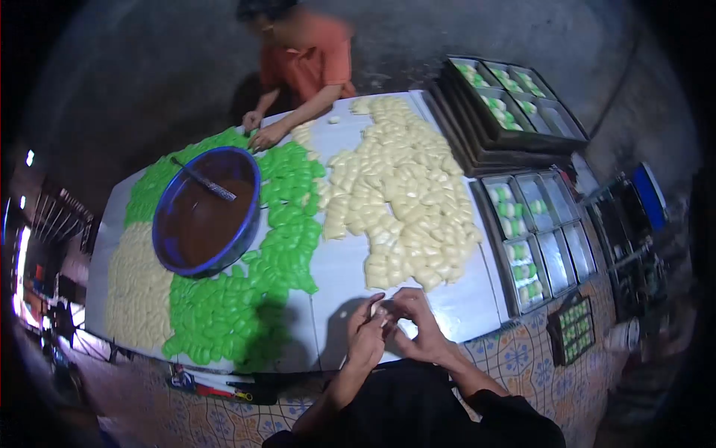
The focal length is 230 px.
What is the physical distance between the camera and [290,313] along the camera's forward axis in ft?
1.764

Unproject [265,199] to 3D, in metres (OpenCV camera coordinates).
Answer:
(-0.297, -0.083, 0.690)

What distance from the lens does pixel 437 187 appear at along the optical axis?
0.677m

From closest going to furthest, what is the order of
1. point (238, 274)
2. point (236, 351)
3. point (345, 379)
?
point (345, 379) < point (236, 351) < point (238, 274)

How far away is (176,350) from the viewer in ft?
1.528

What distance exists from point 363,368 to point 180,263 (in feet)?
1.743

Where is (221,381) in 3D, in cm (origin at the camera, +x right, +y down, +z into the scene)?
(-48.4, 55.3, 56.3)

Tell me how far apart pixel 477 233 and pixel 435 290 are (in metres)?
0.215

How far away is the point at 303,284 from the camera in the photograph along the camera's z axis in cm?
57.2

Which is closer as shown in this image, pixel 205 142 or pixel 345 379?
pixel 345 379

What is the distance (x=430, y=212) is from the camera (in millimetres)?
638

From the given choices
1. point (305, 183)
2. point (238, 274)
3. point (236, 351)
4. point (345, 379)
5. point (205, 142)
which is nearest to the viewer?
point (345, 379)

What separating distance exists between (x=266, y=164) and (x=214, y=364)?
688mm

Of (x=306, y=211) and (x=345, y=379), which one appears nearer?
(x=345, y=379)

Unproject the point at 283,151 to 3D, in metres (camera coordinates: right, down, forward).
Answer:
(-0.269, -0.267, 0.763)

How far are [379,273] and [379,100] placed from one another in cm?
71.1

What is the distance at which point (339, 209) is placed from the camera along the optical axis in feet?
2.116

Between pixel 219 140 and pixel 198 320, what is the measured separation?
0.760 m

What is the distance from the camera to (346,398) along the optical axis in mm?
312

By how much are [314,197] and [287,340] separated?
0.413 metres

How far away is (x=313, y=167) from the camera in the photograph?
0.718 meters

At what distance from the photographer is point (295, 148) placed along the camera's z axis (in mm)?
759

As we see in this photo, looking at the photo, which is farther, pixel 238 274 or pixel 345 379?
pixel 238 274
